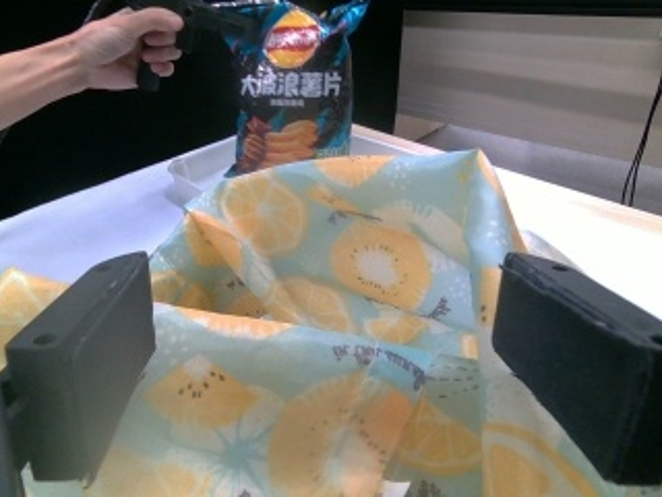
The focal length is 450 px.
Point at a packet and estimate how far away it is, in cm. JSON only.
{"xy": [294, 61], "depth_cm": 44.0}
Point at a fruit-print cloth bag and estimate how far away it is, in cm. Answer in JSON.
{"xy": [327, 388], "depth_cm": 13.1}
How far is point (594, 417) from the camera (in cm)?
6.8
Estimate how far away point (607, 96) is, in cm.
125.1
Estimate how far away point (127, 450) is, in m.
0.131
